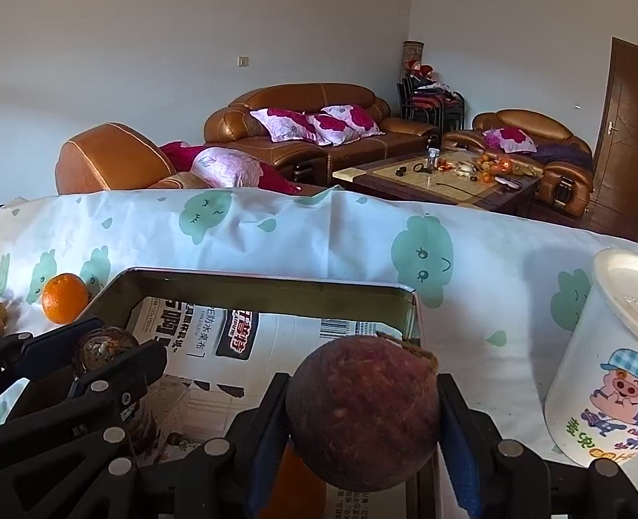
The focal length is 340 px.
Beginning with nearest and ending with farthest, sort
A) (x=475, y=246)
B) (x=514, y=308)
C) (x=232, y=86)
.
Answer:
(x=514, y=308)
(x=475, y=246)
(x=232, y=86)

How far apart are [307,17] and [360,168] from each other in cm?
216.5

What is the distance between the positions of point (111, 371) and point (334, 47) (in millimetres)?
3781

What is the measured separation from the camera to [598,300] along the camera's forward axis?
11.1 centimetres

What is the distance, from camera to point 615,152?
266.5cm

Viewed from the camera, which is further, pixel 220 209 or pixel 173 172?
pixel 173 172

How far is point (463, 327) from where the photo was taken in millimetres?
210

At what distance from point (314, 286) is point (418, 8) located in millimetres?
4953

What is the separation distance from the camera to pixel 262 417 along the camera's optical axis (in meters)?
0.087

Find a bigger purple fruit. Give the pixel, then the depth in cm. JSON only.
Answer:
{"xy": [363, 416], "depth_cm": 8.0}

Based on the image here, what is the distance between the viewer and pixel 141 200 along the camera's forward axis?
0.955 ft

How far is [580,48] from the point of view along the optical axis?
8.052ft

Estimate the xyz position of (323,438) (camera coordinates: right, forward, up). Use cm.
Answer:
(0.0, 8.1, -4.7)

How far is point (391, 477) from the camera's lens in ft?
0.258

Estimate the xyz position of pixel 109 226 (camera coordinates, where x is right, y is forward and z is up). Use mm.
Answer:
(-203, 283, 36)

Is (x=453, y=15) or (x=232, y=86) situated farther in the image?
(x=453, y=15)

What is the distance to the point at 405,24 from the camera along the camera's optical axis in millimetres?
3690

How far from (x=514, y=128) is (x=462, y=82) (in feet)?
3.587
